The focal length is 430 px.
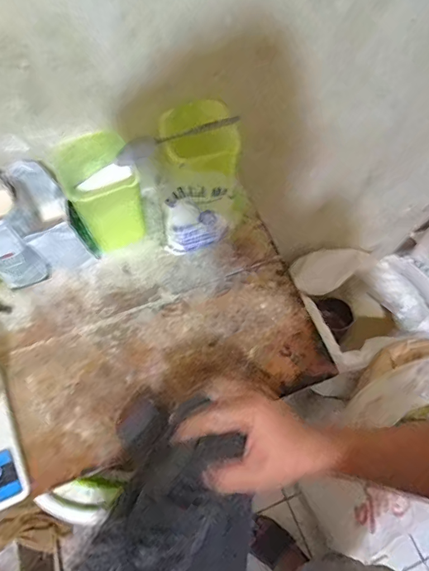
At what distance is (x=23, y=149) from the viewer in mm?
552

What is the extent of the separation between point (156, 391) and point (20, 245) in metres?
0.26

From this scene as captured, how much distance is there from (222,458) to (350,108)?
2.073 feet

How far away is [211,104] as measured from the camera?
2.007ft

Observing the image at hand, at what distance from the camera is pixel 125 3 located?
1.494 feet

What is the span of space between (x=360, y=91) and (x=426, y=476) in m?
0.60

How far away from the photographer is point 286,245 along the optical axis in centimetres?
109.0

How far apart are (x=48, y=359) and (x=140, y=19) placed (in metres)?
0.44

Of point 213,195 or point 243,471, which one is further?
point 213,195

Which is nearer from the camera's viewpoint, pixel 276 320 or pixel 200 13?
pixel 200 13

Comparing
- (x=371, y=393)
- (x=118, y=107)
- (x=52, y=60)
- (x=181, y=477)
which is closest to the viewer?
(x=181, y=477)

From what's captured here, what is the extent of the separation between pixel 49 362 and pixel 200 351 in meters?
0.21

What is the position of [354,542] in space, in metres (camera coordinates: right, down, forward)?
(0.422, 0.774, 1.305)

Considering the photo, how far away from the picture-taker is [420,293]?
1436 millimetres

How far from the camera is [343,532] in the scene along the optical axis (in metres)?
1.31

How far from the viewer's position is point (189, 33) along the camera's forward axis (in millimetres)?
521

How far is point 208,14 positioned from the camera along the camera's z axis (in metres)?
0.51

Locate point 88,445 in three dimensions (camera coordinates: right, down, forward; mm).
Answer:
(-161, 206, 557)

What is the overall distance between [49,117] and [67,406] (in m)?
0.37

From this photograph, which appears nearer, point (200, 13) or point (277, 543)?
point (200, 13)

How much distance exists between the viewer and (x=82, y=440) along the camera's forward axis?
55.9cm

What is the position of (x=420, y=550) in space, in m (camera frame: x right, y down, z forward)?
(0.598, 0.772, 1.262)

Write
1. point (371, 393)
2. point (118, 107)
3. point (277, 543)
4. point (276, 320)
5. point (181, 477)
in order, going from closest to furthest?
point (181, 477)
point (118, 107)
point (276, 320)
point (371, 393)
point (277, 543)
